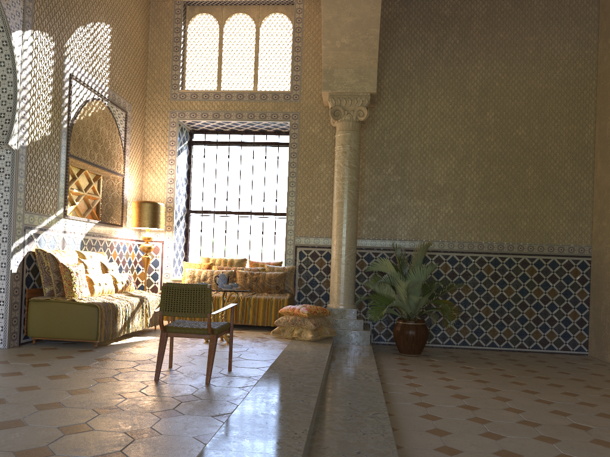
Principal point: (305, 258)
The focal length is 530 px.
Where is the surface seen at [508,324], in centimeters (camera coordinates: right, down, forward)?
(477, 157, 1238)

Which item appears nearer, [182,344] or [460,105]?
[182,344]

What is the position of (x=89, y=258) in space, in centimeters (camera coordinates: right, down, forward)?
(-416, 1, 1017)

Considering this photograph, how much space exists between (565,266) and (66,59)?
11.4 meters

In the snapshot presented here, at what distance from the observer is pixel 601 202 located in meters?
11.8

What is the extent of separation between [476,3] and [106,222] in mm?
10028

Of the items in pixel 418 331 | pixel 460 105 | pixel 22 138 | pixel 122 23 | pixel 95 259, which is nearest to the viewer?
pixel 22 138

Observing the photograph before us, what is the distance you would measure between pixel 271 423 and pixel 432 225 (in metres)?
8.67

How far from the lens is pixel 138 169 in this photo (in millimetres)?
12939

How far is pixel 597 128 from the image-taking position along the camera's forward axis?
12175 millimetres

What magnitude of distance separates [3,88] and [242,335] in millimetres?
5947

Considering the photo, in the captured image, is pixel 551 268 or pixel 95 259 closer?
pixel 95 259

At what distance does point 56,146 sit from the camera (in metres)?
9.36

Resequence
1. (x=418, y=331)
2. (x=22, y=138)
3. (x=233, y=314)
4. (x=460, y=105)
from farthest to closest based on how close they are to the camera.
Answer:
(x=460, y=105) → (x=418, y=331) → (x=22, y=138) → (x=233, y=314)

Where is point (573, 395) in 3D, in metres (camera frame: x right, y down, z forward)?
(4.14, 2.12, 8.14)

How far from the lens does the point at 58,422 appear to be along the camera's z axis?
471cm

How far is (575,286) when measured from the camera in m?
12.3

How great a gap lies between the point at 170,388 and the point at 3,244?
4.19 m

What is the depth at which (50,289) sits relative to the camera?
8.81 m

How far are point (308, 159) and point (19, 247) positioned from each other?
22.3ft

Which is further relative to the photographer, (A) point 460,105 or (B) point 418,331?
(A) point 460,105

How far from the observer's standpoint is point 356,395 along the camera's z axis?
6.87 meters

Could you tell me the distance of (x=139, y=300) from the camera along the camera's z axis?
32.8ft
